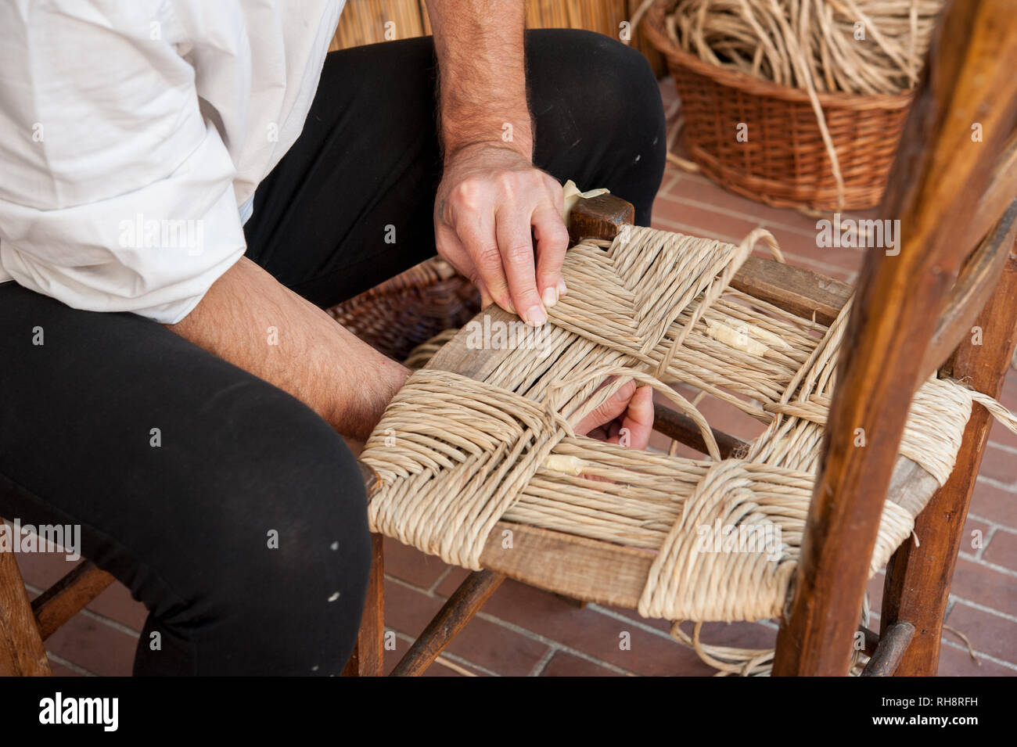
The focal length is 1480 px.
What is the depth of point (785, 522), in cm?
100.1
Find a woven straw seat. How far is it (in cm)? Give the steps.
Position in the image: (630, 490)
Edge pixels: (366, 444), (1012, 418)
Size in pixels = √((1012 - 366)² + (444 - 418)²) = 647 px
Physical size ≈ 47.0 cm
Distance from the camera = focal length · physical size / size in pixels = 1480 · 47.0 / 647 = 107.5 cm
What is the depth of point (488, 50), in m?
1.32
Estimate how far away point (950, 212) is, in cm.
75.9
